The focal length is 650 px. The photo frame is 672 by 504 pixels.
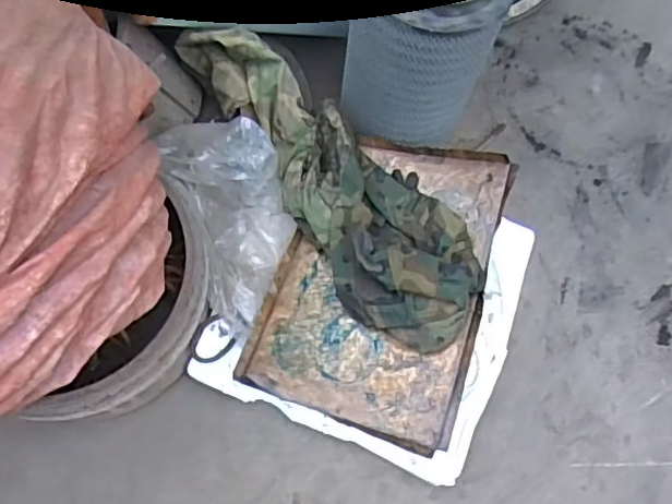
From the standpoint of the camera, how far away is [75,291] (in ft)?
2.47

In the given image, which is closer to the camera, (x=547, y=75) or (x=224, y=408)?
(x=224, y=408)

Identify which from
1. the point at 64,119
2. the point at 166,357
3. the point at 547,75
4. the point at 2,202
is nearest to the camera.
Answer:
the point at 2,202

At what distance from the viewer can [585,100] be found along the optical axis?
154.0 cm

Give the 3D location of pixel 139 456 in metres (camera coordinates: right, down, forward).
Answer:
(-0.357, 0.371, 1.185)

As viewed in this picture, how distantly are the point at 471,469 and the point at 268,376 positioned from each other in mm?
422

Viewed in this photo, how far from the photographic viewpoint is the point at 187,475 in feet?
3.90

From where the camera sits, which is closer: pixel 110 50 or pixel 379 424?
pixel 110 50

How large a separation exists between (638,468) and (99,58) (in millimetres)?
1165

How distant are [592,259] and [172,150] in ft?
2.95

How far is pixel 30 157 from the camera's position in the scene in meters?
0.70

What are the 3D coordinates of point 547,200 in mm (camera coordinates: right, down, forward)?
(464, -114, 1436)

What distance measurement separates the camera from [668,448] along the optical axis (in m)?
1.25

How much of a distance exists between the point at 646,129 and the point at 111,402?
1291mm

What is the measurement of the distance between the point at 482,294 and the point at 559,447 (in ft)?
1.16

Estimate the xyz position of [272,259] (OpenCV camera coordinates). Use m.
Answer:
(-0.120, 0.013, 1.232)

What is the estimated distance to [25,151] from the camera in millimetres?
697

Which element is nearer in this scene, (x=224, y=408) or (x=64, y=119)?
(x=64, y=119)

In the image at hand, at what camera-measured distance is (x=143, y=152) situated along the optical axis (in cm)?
89.4

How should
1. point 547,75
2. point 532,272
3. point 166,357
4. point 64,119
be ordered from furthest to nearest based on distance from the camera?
point 547,75
point 532,272
point 166,357
point 64,119

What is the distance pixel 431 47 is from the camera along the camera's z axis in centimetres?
104.7

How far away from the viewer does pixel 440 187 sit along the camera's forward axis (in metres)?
1.26

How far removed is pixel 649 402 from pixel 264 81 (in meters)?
0.97
